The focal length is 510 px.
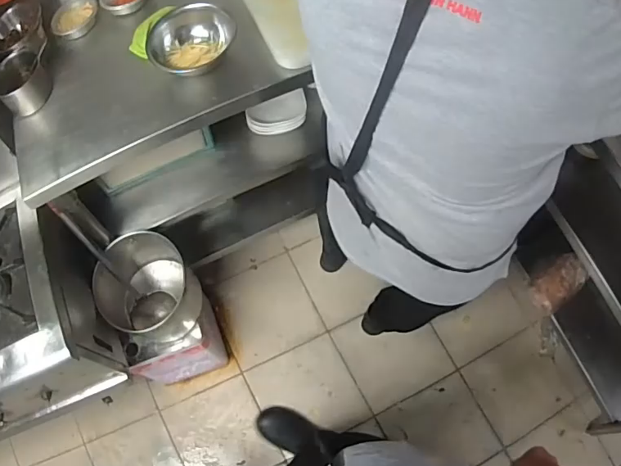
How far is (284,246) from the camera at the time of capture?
1662 mm

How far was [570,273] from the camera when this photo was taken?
1360 mm

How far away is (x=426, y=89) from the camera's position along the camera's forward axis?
1.567ft

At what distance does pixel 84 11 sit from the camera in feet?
3.234

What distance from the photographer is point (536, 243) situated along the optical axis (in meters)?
1.395

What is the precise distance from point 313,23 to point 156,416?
1.368 m

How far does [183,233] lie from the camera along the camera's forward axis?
1548 mm

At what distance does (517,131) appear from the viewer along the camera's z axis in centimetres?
46.3

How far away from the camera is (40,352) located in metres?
0.834

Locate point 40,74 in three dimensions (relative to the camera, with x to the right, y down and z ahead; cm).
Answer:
(-56.2, -31.2, 88.6)

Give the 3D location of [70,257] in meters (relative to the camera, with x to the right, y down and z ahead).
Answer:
(-0.532, 0.054, 1.020)

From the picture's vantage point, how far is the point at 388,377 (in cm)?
151.1

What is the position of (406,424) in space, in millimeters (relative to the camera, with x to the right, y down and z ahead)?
(283, 596, 1464)
